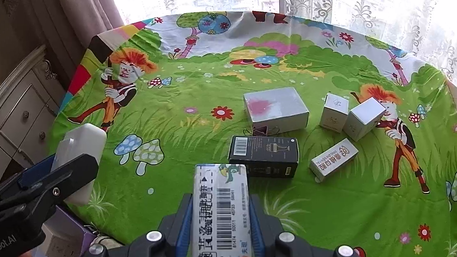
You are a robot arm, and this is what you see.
the narrow white barcoded box located at (222, 224) is the destination; in depth from the camera, the black box located at (264, 156) goes closer
The black box located at (264, 156) is the target; the vertical direction the narrow white barcoded box located at (222, 224) needs to travel in the image is up.
The answer for where the pink blot is vertically in the image relative to the narrow white barcoded box located at (222, 224) is up.
With the pink blot as reference, camera depth of the narrow white barcoded box located at (222, 224): closer.
